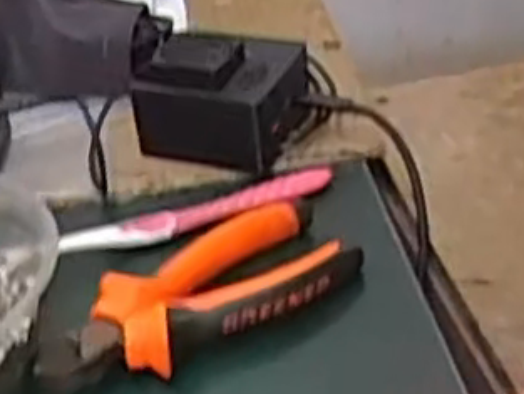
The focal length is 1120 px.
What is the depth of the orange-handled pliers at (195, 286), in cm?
49.8
